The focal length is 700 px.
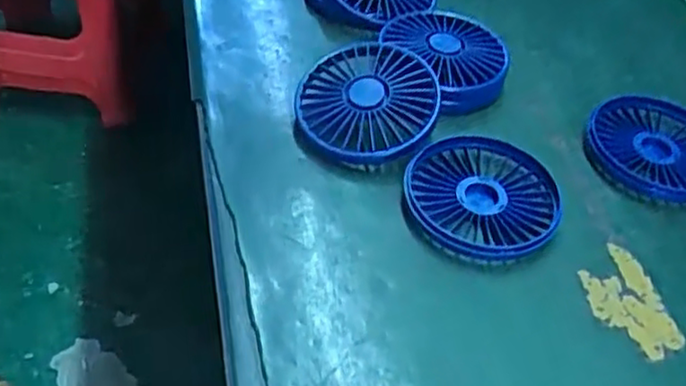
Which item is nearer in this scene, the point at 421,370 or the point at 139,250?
the point at 421,370

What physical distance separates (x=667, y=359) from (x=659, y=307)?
0.104 ft

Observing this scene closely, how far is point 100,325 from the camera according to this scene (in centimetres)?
111.5

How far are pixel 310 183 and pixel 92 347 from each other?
822 millimetres

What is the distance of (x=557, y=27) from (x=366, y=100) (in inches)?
8.92

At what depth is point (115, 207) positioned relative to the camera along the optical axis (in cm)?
126.1

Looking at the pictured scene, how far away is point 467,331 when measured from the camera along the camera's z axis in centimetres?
35.0

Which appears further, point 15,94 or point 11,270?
point 15,94

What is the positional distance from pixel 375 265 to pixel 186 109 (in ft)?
3.53

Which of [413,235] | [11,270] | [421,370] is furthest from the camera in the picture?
[11,270]

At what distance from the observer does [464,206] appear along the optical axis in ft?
1.30

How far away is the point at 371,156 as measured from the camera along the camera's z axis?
16.18 inches

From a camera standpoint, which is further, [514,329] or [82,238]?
[82,238]

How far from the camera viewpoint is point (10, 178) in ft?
4.16

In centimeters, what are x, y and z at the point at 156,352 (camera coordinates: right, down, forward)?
(-29.0, 24.8, 108.4)

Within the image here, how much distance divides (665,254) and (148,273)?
3.048ft

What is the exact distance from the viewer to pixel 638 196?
1.396ft

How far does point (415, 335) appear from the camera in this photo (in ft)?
1.13

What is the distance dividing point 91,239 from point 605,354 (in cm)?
103.0

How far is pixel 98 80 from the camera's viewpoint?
52.59 inches

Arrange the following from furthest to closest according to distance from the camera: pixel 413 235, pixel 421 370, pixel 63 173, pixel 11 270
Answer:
1. pixel 63 173
2. pixel 11 270
3. pixel 413 235
4. pixel 421 370

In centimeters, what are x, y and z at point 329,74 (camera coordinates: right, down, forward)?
(-0.9, -7.6, 44.6)

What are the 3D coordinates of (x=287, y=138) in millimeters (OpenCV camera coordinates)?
(-34, -34, 430)
